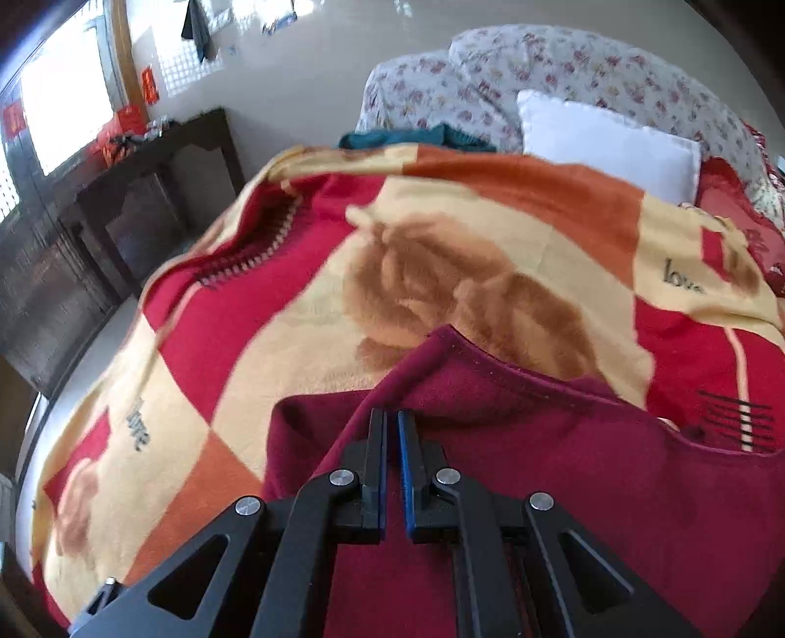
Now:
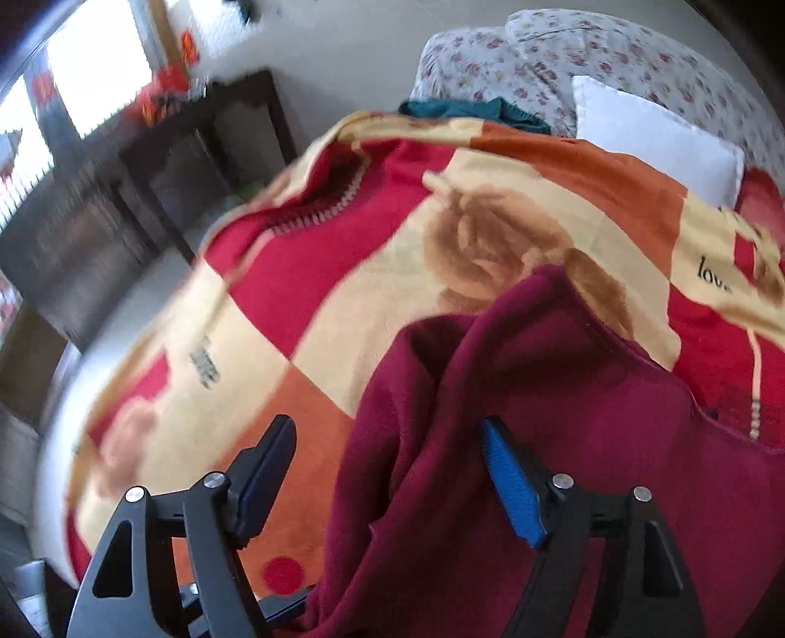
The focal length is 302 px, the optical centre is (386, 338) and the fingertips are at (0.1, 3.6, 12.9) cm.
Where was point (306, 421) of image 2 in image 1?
[226, 490]
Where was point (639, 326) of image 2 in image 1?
[600, 350]
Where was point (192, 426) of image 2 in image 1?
[128, 490]
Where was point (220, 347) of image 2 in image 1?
[150, 408]
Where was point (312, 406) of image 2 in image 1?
[231, 474]
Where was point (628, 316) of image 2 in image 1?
[587, 341]
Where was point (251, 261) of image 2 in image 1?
[179, 316]
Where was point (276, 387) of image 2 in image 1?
[198, 453]
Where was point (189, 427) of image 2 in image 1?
[125, 491]
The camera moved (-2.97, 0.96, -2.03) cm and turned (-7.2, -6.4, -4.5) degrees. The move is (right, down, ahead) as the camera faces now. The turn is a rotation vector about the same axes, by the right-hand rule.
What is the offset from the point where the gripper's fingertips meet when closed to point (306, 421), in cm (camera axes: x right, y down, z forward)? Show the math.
Match in image 1: (226, 490)
Lens distortion: too large to triangulate
Depth: about 17.9 cm
Right of the camera: about -5.0 cm
Down from the camera: about 5.2 cm
From the fingertips = (right, down, depth) - fingertips = (-5.0, 5.2, 17.9) - (0.1, 3.6, 12.9) = (-5.1, 1.6, 5.0) cm
Is that point where the fingertips would close? no
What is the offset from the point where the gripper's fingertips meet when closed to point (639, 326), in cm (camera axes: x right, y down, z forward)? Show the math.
Match in image 1: (600, 350)
Lens distortion: too large to triangulate
Depth: about 15.9 cm
Right of the camera: about 18.0 cm
Down from the camera: about -0.9 cm
From the fingertips = (right, down, depth) - fingertips = (18.0, -0.9, 15.9) - (0.1, 3.6, 12.9) = (17.9, -4.5, 3.0) cm
Is that point where the fingertips would close? no
